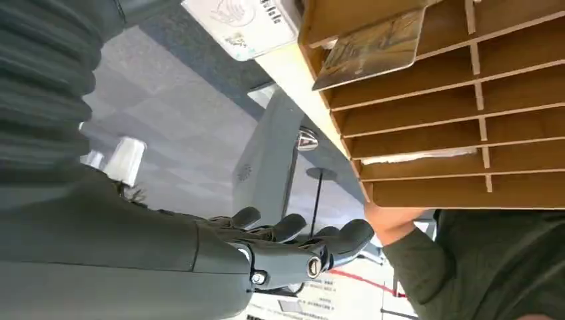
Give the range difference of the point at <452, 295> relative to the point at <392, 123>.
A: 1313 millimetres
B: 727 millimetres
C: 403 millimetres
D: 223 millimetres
C: 403 millimetres
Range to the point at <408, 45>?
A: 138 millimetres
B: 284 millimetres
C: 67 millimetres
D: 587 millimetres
A: 138 millimetres
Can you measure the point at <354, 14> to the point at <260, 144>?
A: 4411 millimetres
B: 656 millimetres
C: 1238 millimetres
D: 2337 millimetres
C: 1238 millimetres
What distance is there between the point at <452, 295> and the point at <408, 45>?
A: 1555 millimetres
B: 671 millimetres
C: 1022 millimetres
B: 671 millimetres
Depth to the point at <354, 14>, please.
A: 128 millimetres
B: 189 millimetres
B: 189 millimetres
